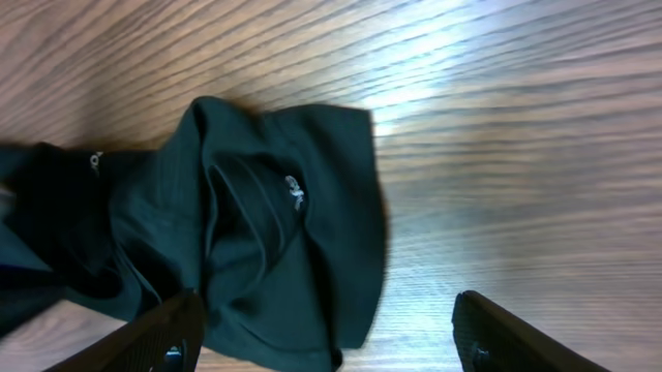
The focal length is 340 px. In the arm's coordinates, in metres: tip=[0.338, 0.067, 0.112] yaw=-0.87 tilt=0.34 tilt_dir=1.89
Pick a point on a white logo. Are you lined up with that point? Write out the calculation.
White logo: pixel (295, 190)
Where the gripper would land: (390, 184)
Gap right in the image ≈ -0.052 m
Gap up in the image ≈ -0.002 m
Image right, in the arm's axes = (cos(yaw), sin(yaw)) = (cos(-0.87), sin(-0.87)) = (0.645, -0.764)
Image up, in the arm's axes = (-sin(yaw), cos(yaw)) = (0.764, 0.645)
Move = gap right · image right + gap up · image up = -0.052 · (0.645, -0.764) + (-0.002) · (0.764, 0.645) = (-0.035, 0.038) m
New position = tip + move = (0.338, 0.067) + (-0.035, 0.038) = (0.303, 0.105) m
Length of the move = √((-0.035)² + 0.038²) = 0.052 m
Lined up (within 0.02 m)? 0.052 ≥ 0.02, so no
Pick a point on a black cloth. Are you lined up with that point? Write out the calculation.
Black cloth: pixel (176, 233)
Where the gripper would land: (390, 184)
Gap right in the image ≈ -0.130 m
Gap up in the image ≈ -0.034 m
Image right, in the arm's axes = (cos(yaw), sin(yaw)) = (cos(-0.87), sin(-0.87)) = (0.645, -0.764)
Image up, in the arm's axes = (-sin(yaw), cos(yaw)) = (0.764, 0.645)
Move = gap right · image right + gap up · image up = -0.130 · (0.645, -0.764) + (-0.034) · (0.764, 0.645) = (-0.110, 0.077) m
New position = tip + move = (0.338, 0.067) + (-0.110, 0.077) = (0.228, 0.144) m
Length of the move = √((-0.110)² + 0.077²) = 0.134 m
Lined up (within 0.02 m)? 0.134 ≥ 0.02, so no
